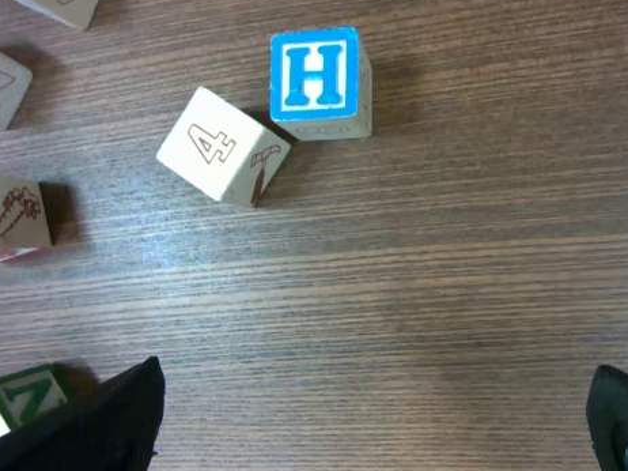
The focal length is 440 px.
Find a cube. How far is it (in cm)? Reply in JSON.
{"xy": [321, 64], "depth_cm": 14.7}
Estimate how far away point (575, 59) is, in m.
0.17
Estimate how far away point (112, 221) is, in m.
0.19
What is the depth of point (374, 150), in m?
0.17
